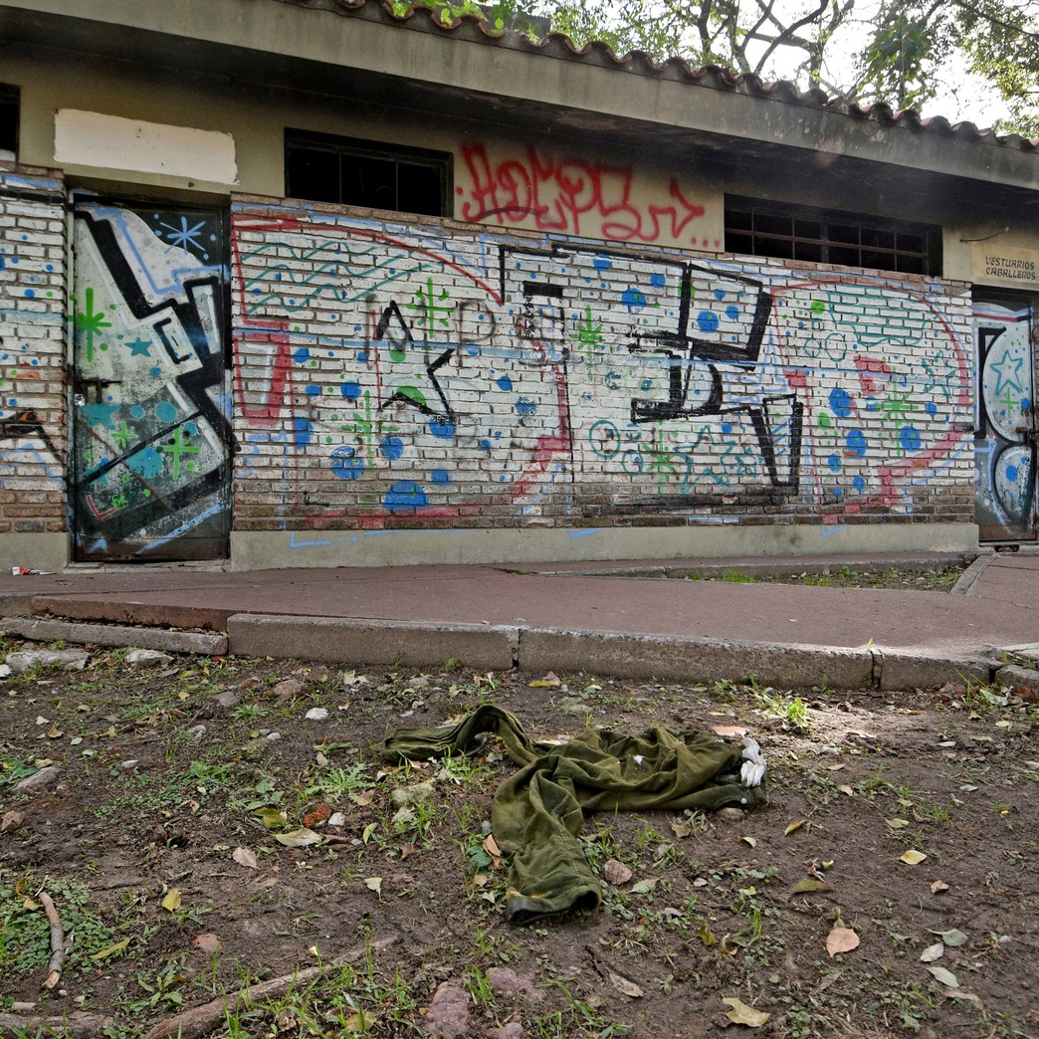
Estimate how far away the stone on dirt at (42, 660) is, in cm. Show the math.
Edge pixels: (5, 662), (89, 657)
True size ≈ 37.8 cm
Apparent size = √((89 - 5)² + (662 - 657)²) = 84 px
Focal length ≈ 760 px
Depth = focal length × true size / apparent size = 760 × 37.8 / 84 = 342.0 cm
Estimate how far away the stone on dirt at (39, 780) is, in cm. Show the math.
Edge pixels: (18, 791), (60, 767)
True size ≈ 14.7 cm
Apparent size = √((60 - 18)² + (791 - 767)²) = 48 px
Depth = focal length × true size / apparent size = 760 × 14.7 / 48 = 232.8 cm
